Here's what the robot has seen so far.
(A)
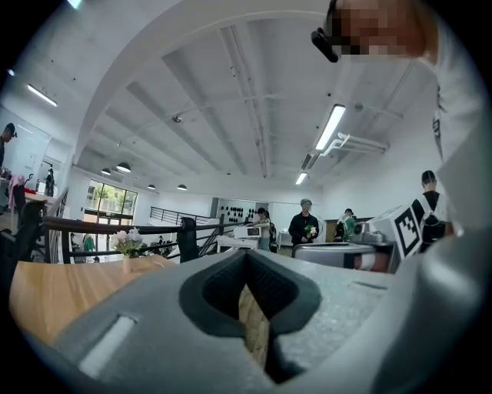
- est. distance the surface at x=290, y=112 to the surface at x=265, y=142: 3.8ft
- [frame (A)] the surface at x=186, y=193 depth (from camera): 22.0ft
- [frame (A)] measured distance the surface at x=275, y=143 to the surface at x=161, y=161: 19.1ft
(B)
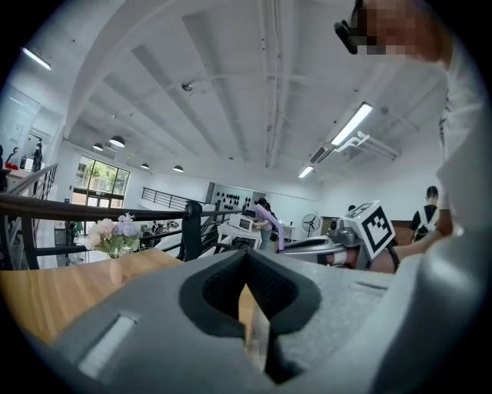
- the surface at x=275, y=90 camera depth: 5.5ft
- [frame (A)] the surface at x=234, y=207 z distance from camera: 21.2ft
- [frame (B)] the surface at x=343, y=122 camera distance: 6.3ft
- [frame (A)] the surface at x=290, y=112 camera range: 7.1ft
